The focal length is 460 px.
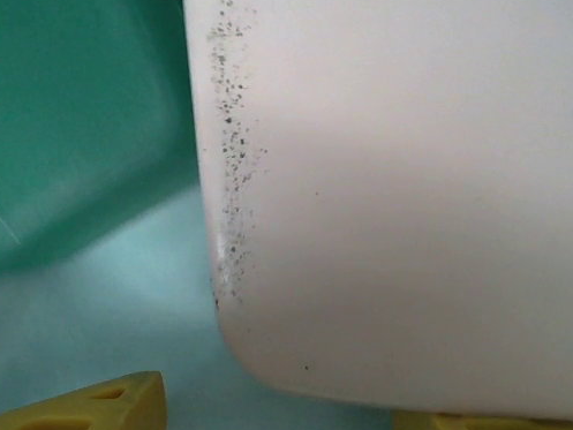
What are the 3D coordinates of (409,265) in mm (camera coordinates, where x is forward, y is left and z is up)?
(71, -19, -8)

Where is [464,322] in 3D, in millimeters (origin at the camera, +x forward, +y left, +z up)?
(70, -27, -17)

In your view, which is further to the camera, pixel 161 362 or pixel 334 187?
pixel 161 362

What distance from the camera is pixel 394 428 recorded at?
0.294ft

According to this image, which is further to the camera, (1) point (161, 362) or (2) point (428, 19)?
(1) point (161, 362)

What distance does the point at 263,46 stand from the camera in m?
0.070

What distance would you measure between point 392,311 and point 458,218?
18 mm

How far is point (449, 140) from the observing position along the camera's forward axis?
2.63 inches

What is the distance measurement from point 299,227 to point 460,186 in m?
0.025

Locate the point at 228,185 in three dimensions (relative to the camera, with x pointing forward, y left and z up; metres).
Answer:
(0.073, 0.009, 0.005)

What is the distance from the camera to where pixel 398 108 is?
2.66 inches

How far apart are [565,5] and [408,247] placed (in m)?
0.038

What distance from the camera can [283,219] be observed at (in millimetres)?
73

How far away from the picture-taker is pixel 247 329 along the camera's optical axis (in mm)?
76

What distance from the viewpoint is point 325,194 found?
0.071 metres

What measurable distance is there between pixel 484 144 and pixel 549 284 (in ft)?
0.075

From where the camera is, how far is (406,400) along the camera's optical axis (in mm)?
73

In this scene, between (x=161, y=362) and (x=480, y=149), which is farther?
(x=161, y=362)

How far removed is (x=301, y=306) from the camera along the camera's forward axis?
2.93 inches

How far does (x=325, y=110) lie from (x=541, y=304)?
0.143ft

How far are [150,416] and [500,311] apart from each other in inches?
2.53
